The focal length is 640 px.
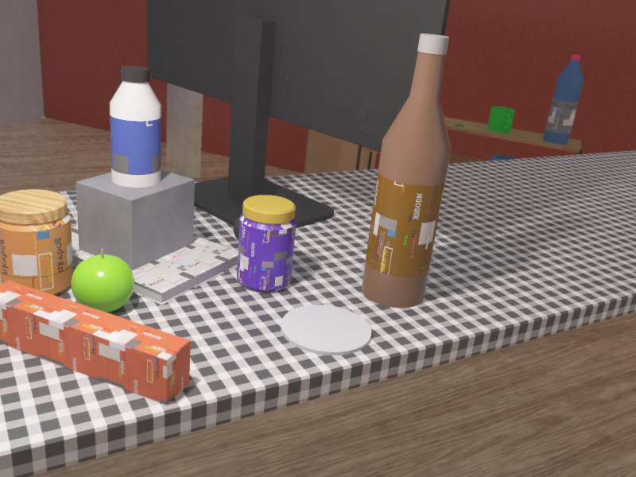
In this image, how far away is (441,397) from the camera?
2069 millimetres

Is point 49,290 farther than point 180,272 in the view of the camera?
No

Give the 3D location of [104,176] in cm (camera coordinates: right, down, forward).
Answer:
(-25.4, -7.4, 76.3)

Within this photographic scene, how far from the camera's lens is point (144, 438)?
1.753ft

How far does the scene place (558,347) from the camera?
2441mm

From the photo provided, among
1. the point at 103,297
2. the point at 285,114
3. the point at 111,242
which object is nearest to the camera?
the point at 103,297

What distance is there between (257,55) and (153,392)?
1.708ft

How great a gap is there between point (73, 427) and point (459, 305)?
0.452 m

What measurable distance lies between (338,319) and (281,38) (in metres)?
0.418

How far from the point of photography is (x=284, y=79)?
903 millimetres

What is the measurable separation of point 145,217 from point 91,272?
0.106 m

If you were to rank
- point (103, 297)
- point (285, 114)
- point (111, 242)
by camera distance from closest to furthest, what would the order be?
1. point (103, 297)
2. point (111, 242)
3. point (285, 114)

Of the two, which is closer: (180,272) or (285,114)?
(180,272)

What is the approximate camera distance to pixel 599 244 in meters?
1.009

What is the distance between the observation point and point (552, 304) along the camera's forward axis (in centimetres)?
79.5

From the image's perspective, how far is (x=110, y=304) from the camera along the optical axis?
650 mm

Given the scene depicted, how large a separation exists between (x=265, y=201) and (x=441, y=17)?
0.932 feet

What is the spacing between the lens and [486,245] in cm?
95.7

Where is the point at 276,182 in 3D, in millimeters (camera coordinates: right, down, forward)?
(-74, -99, 1132)

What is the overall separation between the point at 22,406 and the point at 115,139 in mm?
317

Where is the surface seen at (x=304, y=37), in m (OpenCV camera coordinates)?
(-0.019, -0.269, 0.860)

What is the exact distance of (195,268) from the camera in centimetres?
75.4
